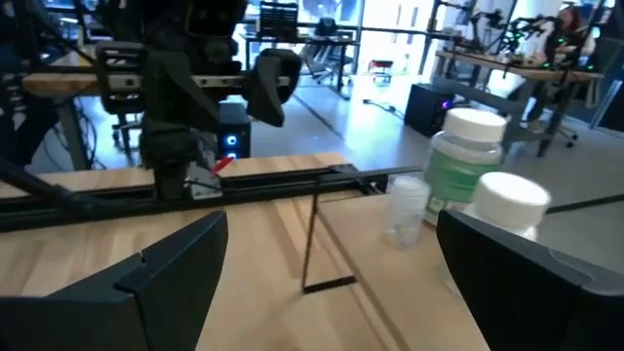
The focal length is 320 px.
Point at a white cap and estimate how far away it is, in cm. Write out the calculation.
Pixel: (475, 125)
Endpoints: (446, 119), (504, 131)
Size in the image = √((504 − 446)² + (131 − 119)²) = 59 px
Physical size ≈ 5.0 cm
Depth = focal length × physical size ÷ size in the image = 320 × 5.0 ÷ 59 = 27.1 cm
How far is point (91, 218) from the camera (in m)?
0.51
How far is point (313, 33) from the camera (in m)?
4.46
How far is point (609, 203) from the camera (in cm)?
240.3
